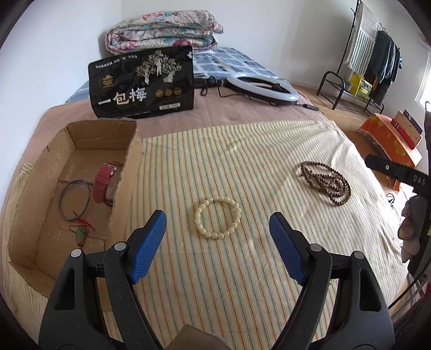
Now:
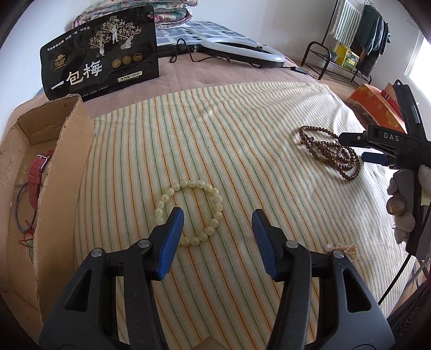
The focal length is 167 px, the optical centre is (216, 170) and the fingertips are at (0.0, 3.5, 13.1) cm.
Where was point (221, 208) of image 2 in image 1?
[239, 216]
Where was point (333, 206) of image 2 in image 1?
[321, 223]
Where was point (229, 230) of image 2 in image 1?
[244, 231]
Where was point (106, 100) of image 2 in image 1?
[149, 123]
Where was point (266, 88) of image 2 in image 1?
[279, 127]
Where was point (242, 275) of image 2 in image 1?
[250, 262]
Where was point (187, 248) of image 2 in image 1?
[215, 240]
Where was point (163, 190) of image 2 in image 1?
[200, 201]
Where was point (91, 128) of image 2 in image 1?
[141, 147]
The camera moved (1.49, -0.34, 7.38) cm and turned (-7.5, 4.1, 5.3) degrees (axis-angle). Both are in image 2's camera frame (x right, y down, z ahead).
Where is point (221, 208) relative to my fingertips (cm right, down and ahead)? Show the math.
Match in image 1: (239, 216)
Lens distortion: too large to triangulate
Depth by eye ≈ 14.1 cm
Right of the camera = (x - centre x) · depth / focal length = (221 - 216) · 14.1 / 167 = 0.4 cm
Down from the camera = (y - centre y) · depth / focal length = (208 - 170) · 14.1 / 167 = 3.2 cm
From the fingertips = (right, down, depth) - fingertips = (0.4, 3.2, 14.1) - (0.0, 3.5, 13.1) = (0.4, -0.3, 1.0) cm
Is that point where the fingertips would close? maybe
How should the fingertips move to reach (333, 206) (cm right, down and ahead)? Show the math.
Match in image 1: (321, 223)
Lens distortion: noticeable, but triangulation still works here
With the camera's turn undone = (321, 223) rotated by (7.5, -4.1, -5.3) degrees = (306, 190)
Disparity in x = 306 - 333 = -27 px
Pixels from centre = 306 - 216 = 90 px
Depth = (focal length · move right - pixels from centre · move ahead) / disparity = (167 · 1.49 - 90 · 7.38) / (-27) = (248.83 - 664.2) / (-27) = -415.37 / (-27) = 15.4 cm
Right of the camera ≈ 13.5 cm
Down from the camera ≈ 4.2 cm
From the fingertips = (right, down, depth) - fingertips = (13.5, 4.2, 15.4) - (0.0, 3.5, 13.1) = (13.5, 0.7, 2.3) cm
Is that point where the fingertips would close? no
